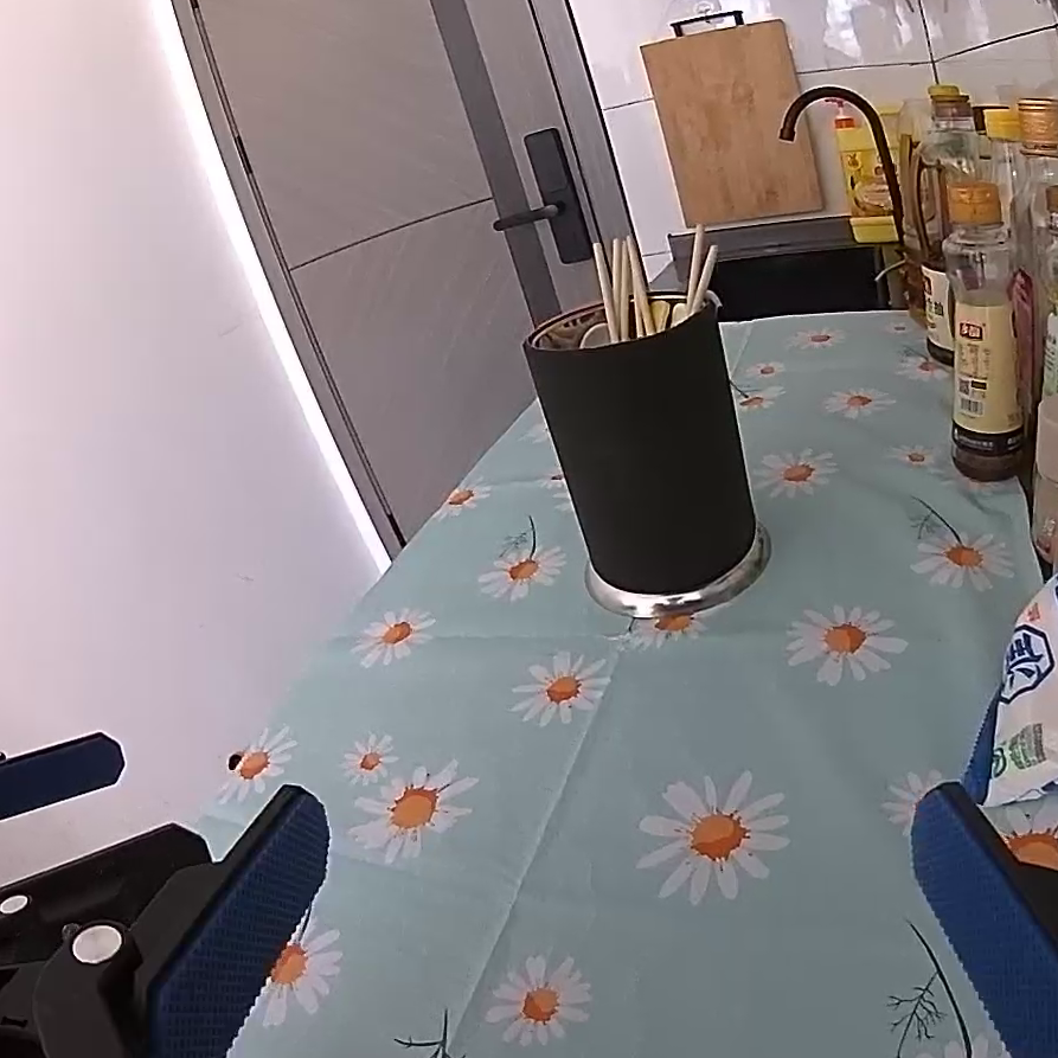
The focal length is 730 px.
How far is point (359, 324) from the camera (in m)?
1.585
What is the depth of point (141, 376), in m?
1.312
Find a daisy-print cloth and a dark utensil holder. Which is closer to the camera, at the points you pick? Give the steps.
Daisy-print cloth: pixel (626, 1007), depth: about 24.6 cm
Dark utensil holder: pixel (646, 435), depth: about 37.2 cm
Depths: 24.6 < 37.2
Closer to the camera: daisy-print cloth
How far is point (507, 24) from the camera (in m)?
1.057
